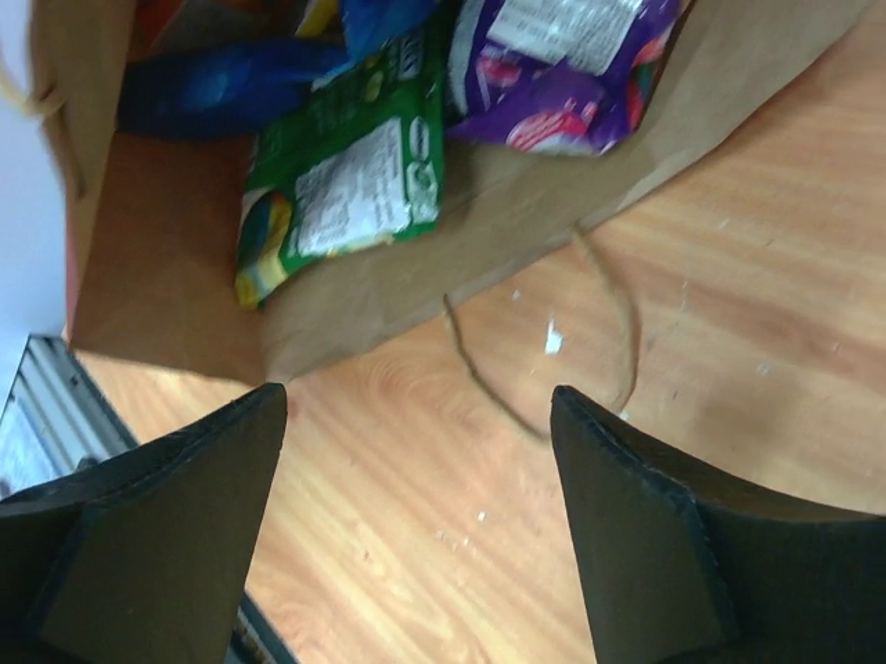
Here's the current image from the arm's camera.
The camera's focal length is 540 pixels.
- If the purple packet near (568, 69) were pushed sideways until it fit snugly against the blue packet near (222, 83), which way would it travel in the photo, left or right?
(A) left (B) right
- A
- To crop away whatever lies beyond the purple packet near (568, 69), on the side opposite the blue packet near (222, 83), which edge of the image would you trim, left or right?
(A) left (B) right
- B
